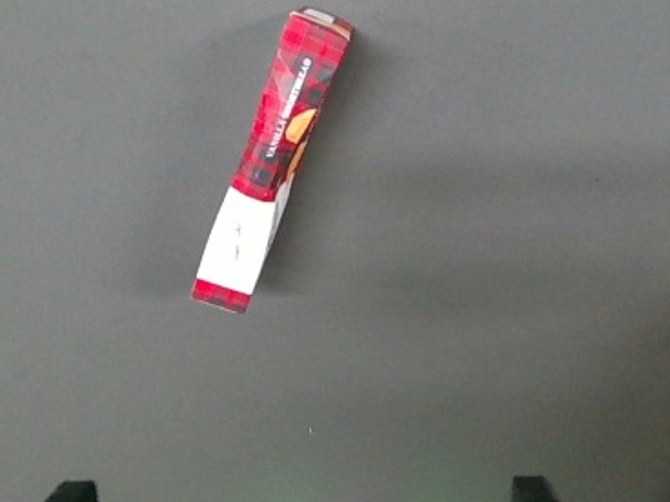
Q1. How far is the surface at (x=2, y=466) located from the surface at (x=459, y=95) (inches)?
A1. about 22.0 inches

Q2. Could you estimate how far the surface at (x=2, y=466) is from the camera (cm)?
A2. about 69.6 centimeters

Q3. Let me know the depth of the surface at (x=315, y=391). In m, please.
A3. about 0.664 meters

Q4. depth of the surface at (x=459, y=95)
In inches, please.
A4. about 22.1 inches

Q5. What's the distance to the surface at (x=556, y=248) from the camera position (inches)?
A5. about 24.0 inches

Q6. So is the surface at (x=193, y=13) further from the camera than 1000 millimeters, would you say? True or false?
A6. false

